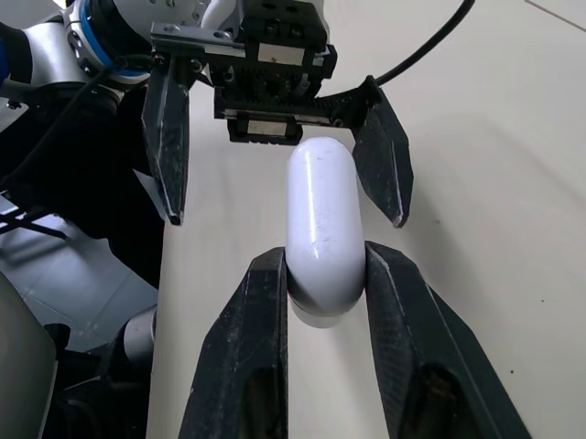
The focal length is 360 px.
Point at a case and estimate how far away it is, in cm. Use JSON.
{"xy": [320, 220], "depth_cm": 9.0}
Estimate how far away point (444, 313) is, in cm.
6.6
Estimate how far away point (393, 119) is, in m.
0.14
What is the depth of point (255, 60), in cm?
14.1
